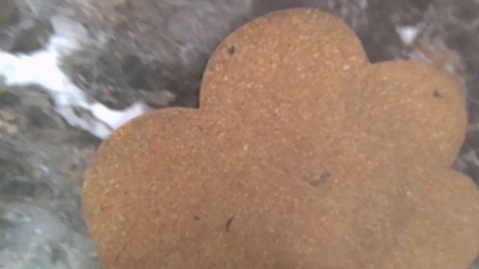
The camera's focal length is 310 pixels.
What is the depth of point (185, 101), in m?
0.096
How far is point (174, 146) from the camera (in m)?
0.089
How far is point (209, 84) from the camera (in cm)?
8.9
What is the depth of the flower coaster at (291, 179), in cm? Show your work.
Actual size: about 11.6 cm
Edges: (95, 244), (452, 169)
Size in the image = sqrt((452 - 95)^2 + (244 - 169)^2) = 365 px
Distance from the camera = focal length * actual size / size in the image = 310 * 11.6 / 365 = 9.9 cm
